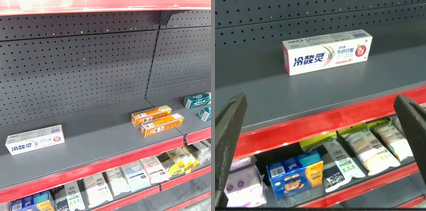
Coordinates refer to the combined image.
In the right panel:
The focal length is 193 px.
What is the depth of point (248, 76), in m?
0.419
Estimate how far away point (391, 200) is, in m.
1.005
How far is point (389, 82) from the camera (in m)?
0.391
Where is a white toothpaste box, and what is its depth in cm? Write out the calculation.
Pixel: (326, 52)
Endpoints: (326, 35), (331, 68)
Span in the image = sqrt((331 - 326)**2 + (68 - 35)**2) = 33 px
True span ~ 7.1 cm
Distance from the camera = focal length * true span / span in the image = 193 * 7.1 / 33 = 41.5 cm
